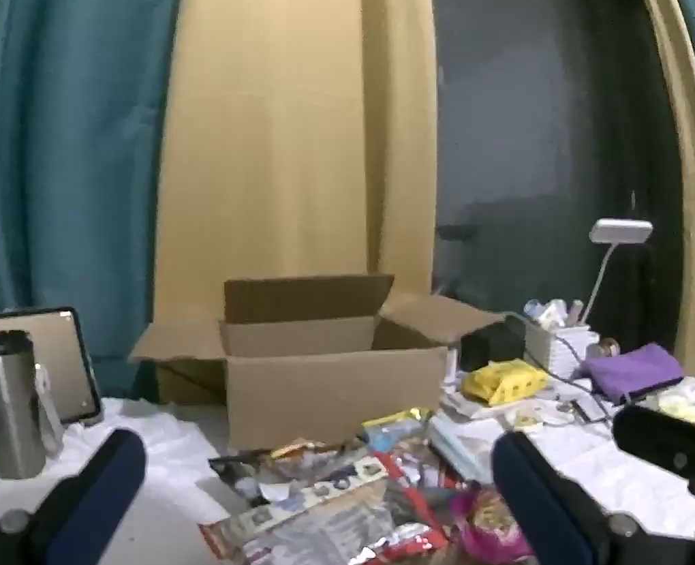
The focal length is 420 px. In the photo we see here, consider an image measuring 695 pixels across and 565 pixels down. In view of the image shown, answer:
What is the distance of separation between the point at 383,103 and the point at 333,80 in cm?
10.0

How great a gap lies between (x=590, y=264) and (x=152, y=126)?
3.633ft

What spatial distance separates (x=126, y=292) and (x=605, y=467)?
735 millimetres

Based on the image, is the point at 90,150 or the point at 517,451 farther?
the point at 90,150

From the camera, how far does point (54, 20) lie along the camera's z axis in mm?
439

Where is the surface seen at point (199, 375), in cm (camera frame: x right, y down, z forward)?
(-23.7, 14.8, 62.8)

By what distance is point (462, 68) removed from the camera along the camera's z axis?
2.734 ft

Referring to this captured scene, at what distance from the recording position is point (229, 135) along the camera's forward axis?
588 mm

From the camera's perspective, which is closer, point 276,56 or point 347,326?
point 276,56

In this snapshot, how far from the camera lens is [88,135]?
519 mm

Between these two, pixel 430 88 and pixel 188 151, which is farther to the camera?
pixel 430 88

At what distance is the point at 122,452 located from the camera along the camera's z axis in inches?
3.39

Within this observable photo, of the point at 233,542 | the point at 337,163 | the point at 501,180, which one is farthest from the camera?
the point at 501,180

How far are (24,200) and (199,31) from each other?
14.62 inches

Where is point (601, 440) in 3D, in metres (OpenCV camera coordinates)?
(0.353, 0.205, 0.466)

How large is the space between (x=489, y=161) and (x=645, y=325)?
728 mm

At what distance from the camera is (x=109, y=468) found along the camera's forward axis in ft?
0.258

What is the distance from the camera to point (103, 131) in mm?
536

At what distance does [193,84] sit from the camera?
0.547 meters

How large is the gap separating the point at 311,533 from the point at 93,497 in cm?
19.7

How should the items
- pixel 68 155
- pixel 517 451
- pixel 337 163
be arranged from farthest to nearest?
1. pixel 337 163
2. pixel 68 155
3. pixel 517 451

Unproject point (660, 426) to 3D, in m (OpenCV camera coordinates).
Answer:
(0.111, 0.046, 0.109)

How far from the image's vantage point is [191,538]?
294 millimetres
